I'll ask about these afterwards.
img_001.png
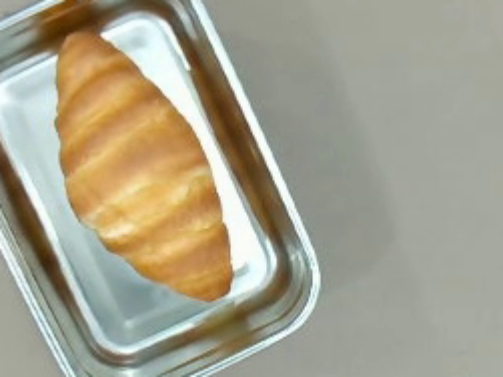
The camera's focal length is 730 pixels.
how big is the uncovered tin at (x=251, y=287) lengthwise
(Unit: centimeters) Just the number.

20.3

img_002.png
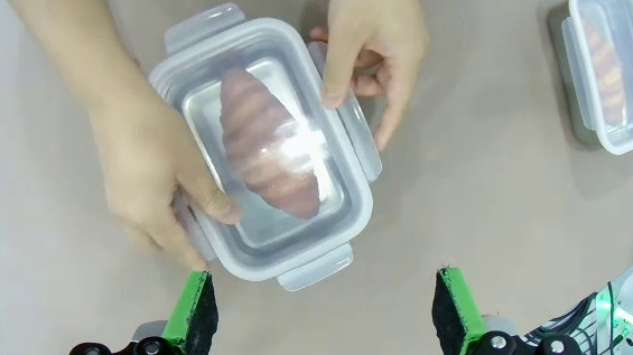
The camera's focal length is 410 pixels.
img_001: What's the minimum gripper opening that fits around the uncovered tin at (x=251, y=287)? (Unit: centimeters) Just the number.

14.1

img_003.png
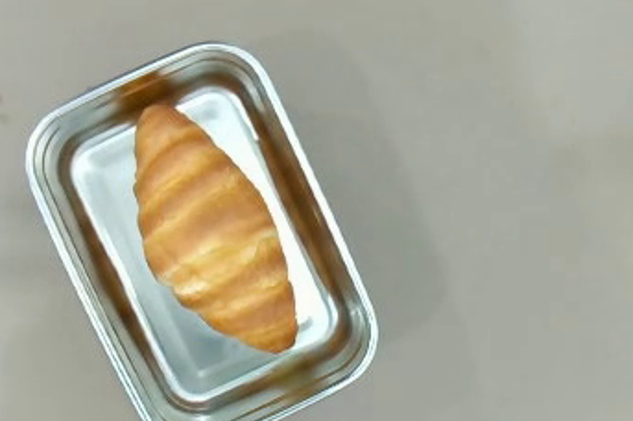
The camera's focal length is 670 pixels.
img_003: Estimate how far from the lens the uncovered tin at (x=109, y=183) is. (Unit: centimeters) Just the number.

36.3

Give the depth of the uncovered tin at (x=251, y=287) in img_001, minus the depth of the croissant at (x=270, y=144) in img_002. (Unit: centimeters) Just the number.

5.5

